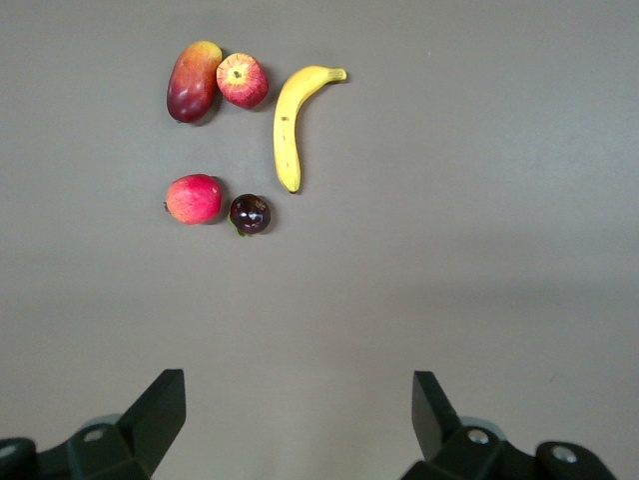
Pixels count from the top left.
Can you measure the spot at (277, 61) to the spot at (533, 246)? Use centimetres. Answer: 47.7 centimetres
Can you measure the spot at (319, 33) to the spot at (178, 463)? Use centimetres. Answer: 75.8 centimetres
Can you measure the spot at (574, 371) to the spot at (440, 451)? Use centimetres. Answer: 63.3 centimetres
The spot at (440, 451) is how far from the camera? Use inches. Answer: 3.9 inches
